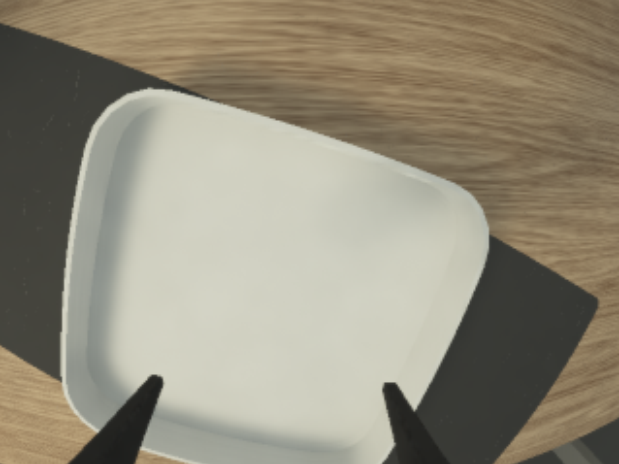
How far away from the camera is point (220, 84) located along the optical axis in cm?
21.5

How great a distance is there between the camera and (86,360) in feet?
0.803

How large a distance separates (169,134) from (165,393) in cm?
19.8

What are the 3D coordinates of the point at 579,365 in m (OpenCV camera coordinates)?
(0.300, 0.151, 0.309)

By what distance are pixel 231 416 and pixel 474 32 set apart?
0.354 metres

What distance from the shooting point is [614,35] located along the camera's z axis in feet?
0.759

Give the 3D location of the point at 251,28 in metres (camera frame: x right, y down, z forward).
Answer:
(-0.038, -0.132, 0.209)

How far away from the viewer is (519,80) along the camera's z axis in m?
0.234

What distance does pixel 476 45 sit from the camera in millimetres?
225

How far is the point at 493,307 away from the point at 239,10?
29.6 cm

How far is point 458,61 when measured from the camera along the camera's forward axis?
226mm

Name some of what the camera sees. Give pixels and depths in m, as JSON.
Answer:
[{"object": "tray", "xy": [259, 286], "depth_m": 0.245}]

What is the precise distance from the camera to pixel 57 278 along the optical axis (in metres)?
0.231

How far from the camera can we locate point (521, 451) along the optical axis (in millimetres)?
331
